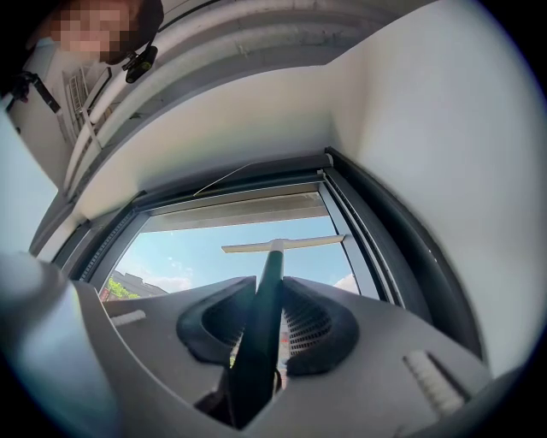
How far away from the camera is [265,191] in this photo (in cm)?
34.2

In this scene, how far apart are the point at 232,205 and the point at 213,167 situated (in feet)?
0.517

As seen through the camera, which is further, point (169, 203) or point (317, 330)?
point (169, 203)

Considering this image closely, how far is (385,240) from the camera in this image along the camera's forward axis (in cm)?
13.4

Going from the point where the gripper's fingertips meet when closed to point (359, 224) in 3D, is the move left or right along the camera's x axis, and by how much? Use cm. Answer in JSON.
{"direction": "right", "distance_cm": 14.3}

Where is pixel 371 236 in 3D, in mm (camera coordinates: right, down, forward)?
(134, 28, 149)

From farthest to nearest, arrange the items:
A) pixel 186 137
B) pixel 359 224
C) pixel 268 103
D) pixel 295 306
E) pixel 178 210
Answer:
pixel 178 210 > pixel 186 137 > pixel 268 103 > pixel 359 224 > pixel 295 306

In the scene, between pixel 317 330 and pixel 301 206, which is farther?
pixel 301 206

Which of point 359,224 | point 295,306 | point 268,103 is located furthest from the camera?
point 268,103

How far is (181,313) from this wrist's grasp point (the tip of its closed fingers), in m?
0.072

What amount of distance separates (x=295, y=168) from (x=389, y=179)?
216mm

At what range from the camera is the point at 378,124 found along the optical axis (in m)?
0.145

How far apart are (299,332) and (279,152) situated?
42.4 centimetres

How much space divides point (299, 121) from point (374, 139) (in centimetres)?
23.3

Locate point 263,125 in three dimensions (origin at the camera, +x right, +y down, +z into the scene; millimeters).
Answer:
(-25, -265, 333)

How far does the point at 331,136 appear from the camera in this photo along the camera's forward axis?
336 millimetres

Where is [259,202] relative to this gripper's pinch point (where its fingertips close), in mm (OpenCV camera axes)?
(-35, -98, 312)

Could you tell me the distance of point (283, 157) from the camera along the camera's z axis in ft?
1.305

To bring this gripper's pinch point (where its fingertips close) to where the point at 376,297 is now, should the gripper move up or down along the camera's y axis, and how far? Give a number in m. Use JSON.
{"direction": "down", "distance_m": 0.050}

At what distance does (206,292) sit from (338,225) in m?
0.258

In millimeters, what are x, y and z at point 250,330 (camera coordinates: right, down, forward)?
(-15, 79, 71)

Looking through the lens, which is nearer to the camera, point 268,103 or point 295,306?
point 295,306

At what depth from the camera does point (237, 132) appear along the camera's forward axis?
0.346 meters

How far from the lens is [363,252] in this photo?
0.162 metres

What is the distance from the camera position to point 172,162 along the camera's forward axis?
40.4 cm

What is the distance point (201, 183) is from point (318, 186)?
0.347m

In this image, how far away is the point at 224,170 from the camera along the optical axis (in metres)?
0.431
